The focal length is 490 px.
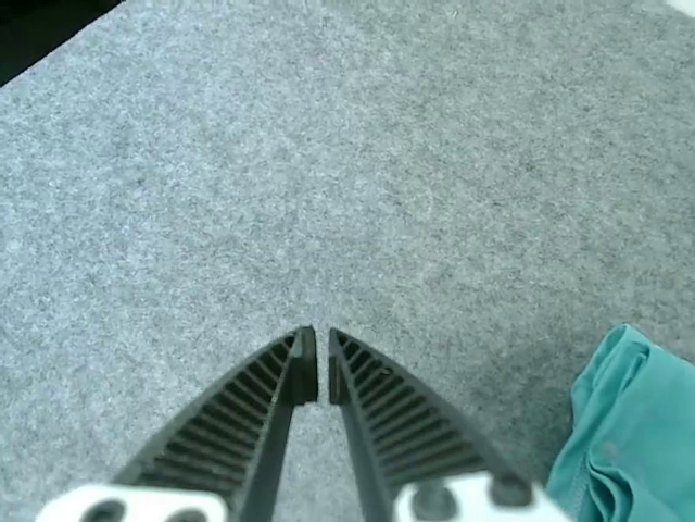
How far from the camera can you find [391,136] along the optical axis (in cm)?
33.2

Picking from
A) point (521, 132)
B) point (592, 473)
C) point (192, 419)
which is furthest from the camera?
point (521, 132)

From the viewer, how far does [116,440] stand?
0.263 meters

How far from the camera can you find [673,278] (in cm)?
29.4

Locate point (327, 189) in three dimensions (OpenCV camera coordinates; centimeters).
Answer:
(-1.2, -4.7, 31.7)

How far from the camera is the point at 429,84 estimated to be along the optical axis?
13.64 inches

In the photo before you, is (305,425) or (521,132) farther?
(521,132)

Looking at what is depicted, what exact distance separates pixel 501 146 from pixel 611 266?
10.3 cm

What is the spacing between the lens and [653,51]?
0.354 metres

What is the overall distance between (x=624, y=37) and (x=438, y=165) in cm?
17.9

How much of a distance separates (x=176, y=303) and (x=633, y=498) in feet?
0.840

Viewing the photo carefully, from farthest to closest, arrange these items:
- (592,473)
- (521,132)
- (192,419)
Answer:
(521,132) → (592,473) → (192,419)

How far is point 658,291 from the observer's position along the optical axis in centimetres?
29.1

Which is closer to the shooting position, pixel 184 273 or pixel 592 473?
pixel 592 473

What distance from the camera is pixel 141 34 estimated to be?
1.184 ft

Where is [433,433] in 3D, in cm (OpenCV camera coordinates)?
(1.6, 3.1, 8.9)

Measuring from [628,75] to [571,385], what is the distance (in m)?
0.226

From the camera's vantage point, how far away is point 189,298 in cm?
29.1

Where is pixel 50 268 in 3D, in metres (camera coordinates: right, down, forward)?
(-0.178, 0.004, 0.297)

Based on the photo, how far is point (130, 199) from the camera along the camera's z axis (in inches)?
12.34

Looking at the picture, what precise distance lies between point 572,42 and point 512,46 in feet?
0.147

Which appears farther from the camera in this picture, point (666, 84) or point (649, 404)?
point (666, 84)

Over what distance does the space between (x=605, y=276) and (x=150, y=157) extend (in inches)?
11.66
